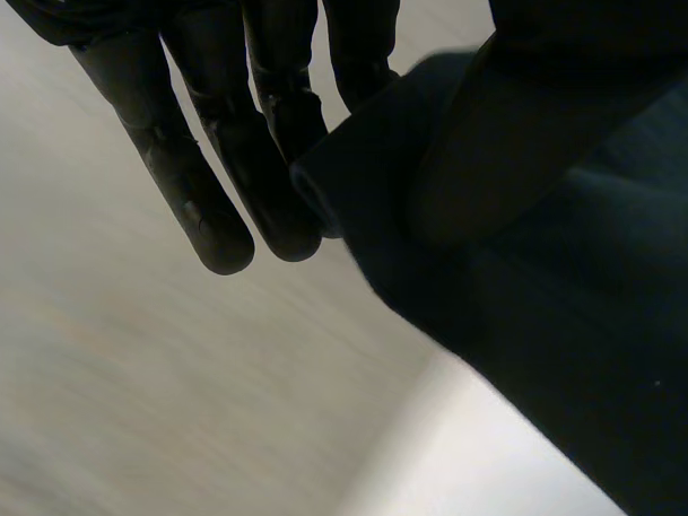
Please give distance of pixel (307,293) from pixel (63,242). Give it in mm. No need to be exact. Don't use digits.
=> Three hundred thirteen millimetres.
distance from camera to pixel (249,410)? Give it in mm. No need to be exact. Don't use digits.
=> Five hundred eighty-two millimetres.
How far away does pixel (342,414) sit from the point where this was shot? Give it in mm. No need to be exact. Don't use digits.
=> Six hundred sixteen millimetres.
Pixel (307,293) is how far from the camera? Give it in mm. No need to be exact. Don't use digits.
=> Six hundred twenty-one millimetres.
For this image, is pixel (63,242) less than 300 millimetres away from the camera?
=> Nope.
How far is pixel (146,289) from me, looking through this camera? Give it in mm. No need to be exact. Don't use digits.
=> Five hundred sixty-four millimetres.
